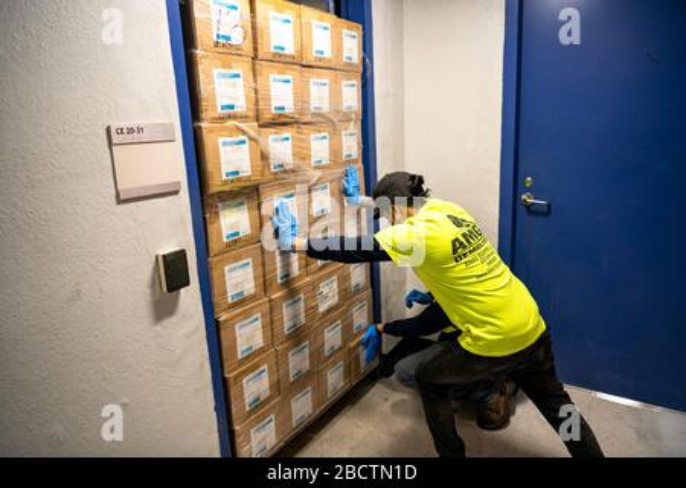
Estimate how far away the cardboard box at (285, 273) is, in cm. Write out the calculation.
Edges: (269, 251), (269, 295)
True size ≈ 17.4 cm
Size in pixels = 295 - 251 = 44 px
Focal length ≈ 480 px
Distance = focal length × true size / size in pixels = 480 × 17.4 / 44 = 189.8 cm
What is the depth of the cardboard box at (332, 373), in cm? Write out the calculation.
Edges: (341, 349), (322, 405)
True size ≈ 27.8 cm
Size in pixels = √((341 - 322)² + (405 - 349)²) = 59 px
Distance = focal length × true size / size in pixels = 480 × 27.8 / 59 = 226.2 cm
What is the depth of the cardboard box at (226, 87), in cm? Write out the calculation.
Edges: (223, 53), (223, 121)
True size ≈ 21.4 cm
Size in pixels = 121 - 53 = 68 px
Distance = focal length × true size / size in pixels = 480 × 21.4 / 68 = 151.1 cm
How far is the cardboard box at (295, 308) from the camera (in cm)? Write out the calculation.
Edges: (309, 278), (274, 345)
True size ≈ 30.5 cm
Size in pixels = √((309 - 274)² + (345 - 278)²) = 76 px
Distance = focal length × true size / size in pixels = 480 × 30.5 / 76 = 192.6 cm
